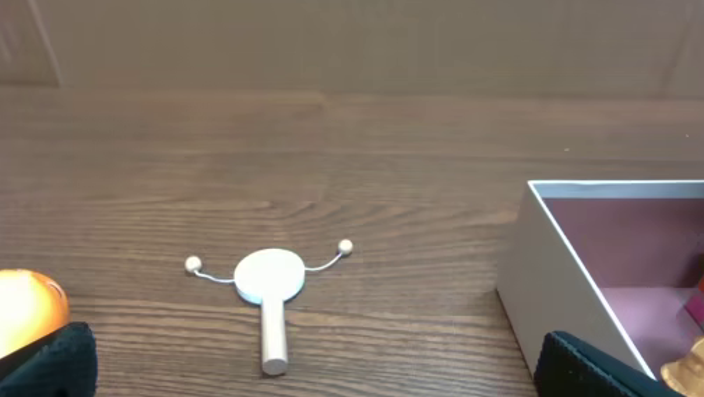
Between the spot at pixel 643,340 and the spot at pixel 38,290, the greater distance from the camera belongs to the spot at pixel 643,340.
The spot at pixel 102,42 sits 57.4 centimetres from the camera.
The camera's distance to the spot at pixel 447,193 is greater than its distance to the spot at pixel 295,267 by 9.7 centimetres.
The distance from the camera to the spot at pixel 206,270 is 33.4 centimetres.
The Euclidean distance from the spot at pixel 643,340 to the spot at pixel 102,42 measures 65.4 centimetres.
